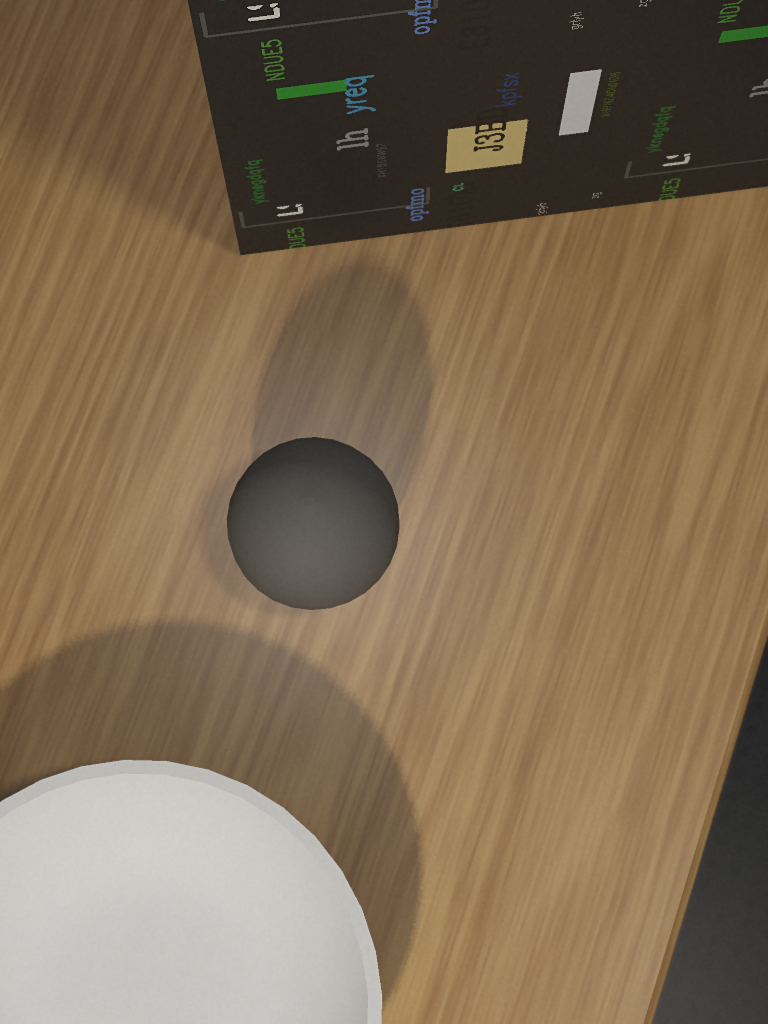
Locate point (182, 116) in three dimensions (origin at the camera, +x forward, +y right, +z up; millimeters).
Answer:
(486, -52, 101)

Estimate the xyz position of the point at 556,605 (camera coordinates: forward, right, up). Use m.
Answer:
(0.454, 0.041, -0.022)

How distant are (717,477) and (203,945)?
165 mm

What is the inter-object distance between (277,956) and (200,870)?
2.6cm

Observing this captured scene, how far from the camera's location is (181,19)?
0.493m

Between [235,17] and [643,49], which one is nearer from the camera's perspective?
[235,17]

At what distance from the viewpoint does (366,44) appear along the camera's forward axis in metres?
0.380

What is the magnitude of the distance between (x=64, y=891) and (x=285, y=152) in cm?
17.4

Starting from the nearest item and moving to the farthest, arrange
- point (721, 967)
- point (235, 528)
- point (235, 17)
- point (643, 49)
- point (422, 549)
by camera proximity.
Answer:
point (235, 17) → point (643, 49) → point (235, 528) → point (422, 549) → point (721, 967)

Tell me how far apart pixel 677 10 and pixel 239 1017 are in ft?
0.779

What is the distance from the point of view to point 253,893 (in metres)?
0.430

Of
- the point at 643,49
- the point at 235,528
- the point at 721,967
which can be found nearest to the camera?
the point at 643,49

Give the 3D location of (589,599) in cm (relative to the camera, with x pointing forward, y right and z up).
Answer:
(45.4, 4.9, -2.1)

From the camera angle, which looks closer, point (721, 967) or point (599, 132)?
point (599, 132)

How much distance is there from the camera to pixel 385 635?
1.484 ft

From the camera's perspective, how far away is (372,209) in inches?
18.10

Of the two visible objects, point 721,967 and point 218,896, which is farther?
point 721,967

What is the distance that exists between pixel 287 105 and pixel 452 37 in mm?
40

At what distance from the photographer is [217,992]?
428mm

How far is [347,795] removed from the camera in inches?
17.44

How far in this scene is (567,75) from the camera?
40.6 centimetres

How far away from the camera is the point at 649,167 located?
458 millimetres

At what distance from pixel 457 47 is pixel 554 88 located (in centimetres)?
3.2
